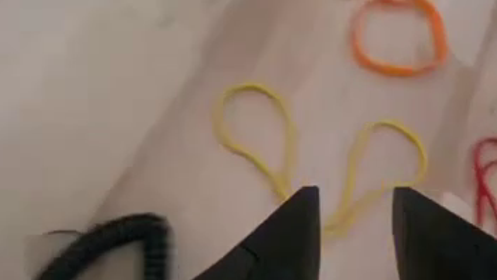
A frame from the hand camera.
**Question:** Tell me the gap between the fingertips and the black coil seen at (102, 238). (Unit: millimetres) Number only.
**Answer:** 100

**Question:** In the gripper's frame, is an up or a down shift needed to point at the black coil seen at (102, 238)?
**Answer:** down

